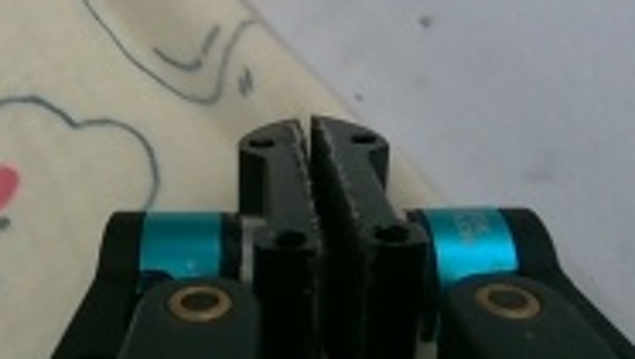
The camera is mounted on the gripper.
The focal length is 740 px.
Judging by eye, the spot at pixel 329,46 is 5.0 inches from the camera.
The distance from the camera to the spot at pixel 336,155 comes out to 3.6 inches.
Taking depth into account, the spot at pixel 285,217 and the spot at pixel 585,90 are 2.3 inches apart.
